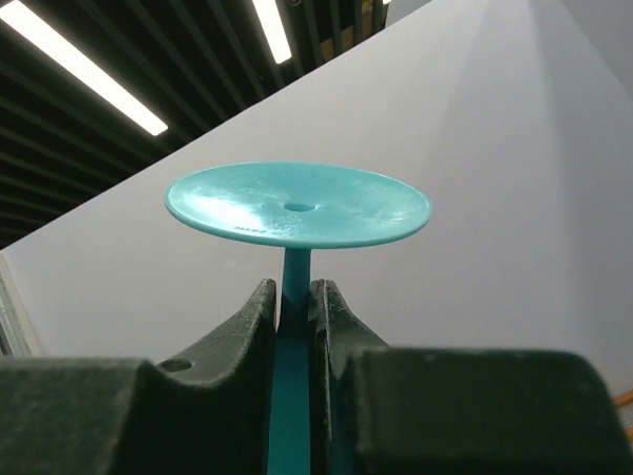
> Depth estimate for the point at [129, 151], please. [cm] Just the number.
261.8
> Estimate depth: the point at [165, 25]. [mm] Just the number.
2015
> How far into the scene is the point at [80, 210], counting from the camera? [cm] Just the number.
73.4
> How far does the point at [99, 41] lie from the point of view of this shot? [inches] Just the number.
75.2
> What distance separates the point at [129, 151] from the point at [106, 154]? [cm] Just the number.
14.2
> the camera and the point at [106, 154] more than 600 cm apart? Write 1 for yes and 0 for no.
0
